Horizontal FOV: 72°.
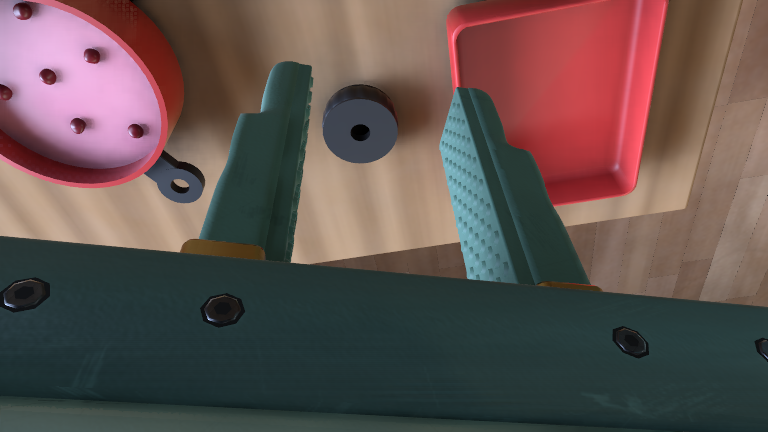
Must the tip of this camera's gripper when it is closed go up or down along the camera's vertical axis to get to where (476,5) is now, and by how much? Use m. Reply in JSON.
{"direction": "up", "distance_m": 0.103}

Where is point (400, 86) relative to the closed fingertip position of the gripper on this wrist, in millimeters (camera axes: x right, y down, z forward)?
(13, -63, 232)

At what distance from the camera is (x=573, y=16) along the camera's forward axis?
34.8 centimetres

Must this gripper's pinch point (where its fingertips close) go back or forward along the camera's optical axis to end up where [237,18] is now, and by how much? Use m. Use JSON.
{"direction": "forward", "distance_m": 0.196}

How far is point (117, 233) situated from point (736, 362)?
48.6cm

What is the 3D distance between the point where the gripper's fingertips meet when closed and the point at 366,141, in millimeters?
237

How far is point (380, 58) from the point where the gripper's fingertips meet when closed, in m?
0.231

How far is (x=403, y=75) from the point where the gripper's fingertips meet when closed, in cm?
23.7

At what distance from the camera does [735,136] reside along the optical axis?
1381 millimetres

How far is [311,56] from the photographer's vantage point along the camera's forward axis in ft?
1.194

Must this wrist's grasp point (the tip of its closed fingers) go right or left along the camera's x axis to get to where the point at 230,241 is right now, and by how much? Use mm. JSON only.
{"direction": "left", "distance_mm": 24}

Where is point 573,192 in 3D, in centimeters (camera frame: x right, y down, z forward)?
(15.1, -1.9, 42.0)

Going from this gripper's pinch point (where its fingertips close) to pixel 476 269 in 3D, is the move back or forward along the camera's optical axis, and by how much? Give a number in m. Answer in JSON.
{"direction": "back", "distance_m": 0.037}

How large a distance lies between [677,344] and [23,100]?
401mm

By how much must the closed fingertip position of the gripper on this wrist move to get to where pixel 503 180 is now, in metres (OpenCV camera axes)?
(0.027, 0.023, -0.037)

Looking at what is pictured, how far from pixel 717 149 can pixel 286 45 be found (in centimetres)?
142.2

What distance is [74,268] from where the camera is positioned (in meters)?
0.060

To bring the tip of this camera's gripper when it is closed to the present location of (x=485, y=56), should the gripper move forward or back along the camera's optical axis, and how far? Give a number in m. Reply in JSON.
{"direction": "forward", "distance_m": 0.215}

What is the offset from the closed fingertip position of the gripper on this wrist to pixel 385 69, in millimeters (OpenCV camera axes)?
(2, -73, 223)

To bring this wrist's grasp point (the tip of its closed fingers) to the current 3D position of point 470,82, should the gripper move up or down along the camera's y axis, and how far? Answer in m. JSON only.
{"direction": "up", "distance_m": 0.065}
